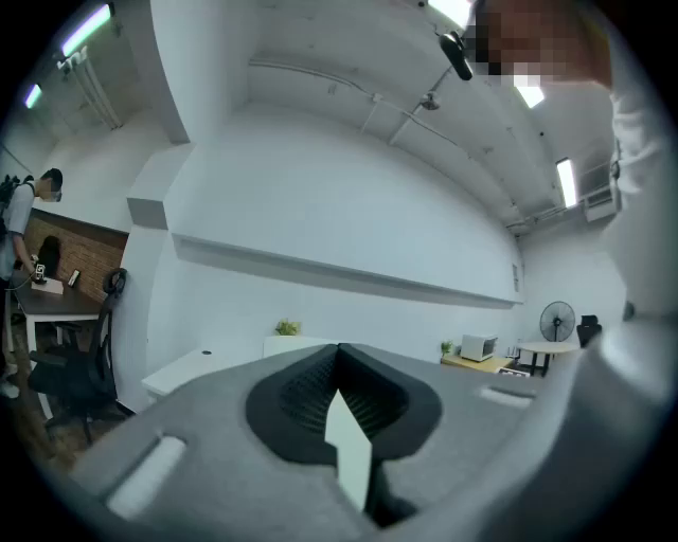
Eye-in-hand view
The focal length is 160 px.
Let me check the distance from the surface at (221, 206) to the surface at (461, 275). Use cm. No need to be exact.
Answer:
238 centimetres
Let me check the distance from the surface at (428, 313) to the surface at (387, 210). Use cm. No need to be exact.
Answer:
113 centimetres
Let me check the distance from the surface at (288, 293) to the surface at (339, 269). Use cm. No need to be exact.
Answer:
43 centimetres
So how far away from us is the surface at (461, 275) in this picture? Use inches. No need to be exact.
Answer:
62 inches
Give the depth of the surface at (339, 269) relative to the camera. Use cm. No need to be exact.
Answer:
124 centimetres
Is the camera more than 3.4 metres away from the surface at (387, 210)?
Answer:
no
